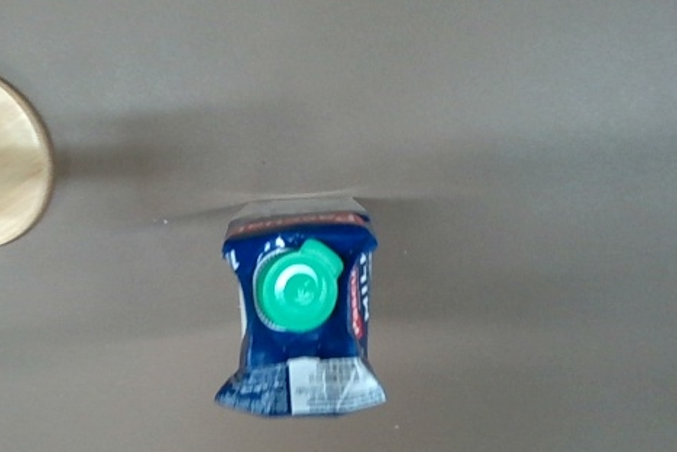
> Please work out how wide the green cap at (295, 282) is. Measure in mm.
31
